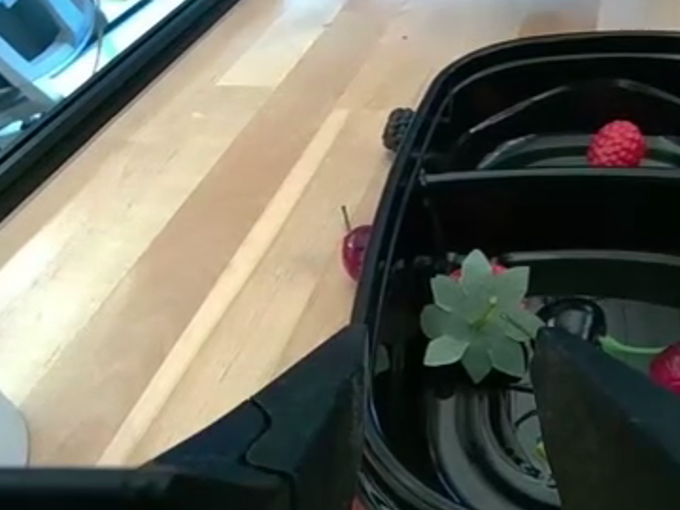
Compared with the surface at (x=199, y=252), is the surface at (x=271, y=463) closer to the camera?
yes

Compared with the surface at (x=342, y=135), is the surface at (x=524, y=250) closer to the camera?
yes

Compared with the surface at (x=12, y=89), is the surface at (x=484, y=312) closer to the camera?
yes

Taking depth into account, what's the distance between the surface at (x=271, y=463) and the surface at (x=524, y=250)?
I get 0.194m.

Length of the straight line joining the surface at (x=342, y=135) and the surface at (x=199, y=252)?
Around 0.103m, point to point.

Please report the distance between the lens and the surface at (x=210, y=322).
It's 0.251m away.

